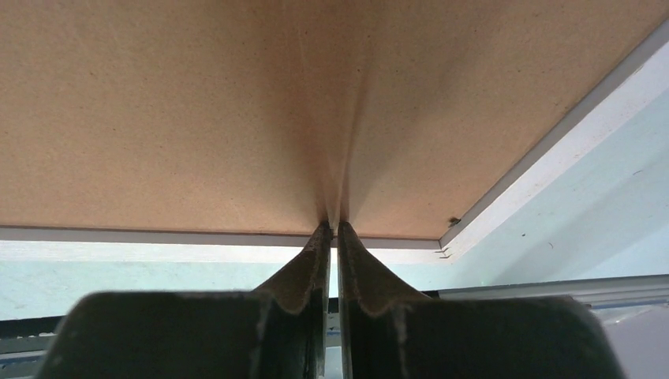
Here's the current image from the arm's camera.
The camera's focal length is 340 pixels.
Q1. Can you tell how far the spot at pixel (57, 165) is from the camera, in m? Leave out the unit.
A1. 0.103

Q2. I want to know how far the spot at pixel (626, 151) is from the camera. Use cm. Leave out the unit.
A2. 16.7

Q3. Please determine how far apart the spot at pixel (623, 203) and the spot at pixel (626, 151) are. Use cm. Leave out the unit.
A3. 6.4

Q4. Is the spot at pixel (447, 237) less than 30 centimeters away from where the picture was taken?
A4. Yes

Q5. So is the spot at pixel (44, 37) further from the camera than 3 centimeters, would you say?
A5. Yes

